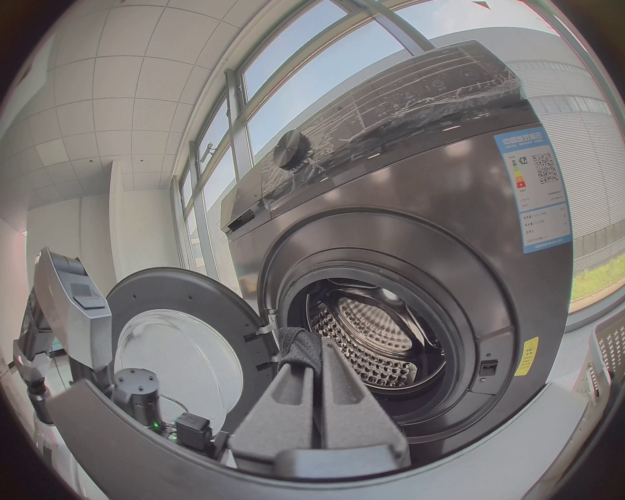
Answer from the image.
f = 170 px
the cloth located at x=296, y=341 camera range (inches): 3.0
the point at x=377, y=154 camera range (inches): 6.4
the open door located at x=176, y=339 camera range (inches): 10.0
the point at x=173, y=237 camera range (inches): 125.2
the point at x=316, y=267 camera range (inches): 10.0
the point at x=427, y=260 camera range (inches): 6.3
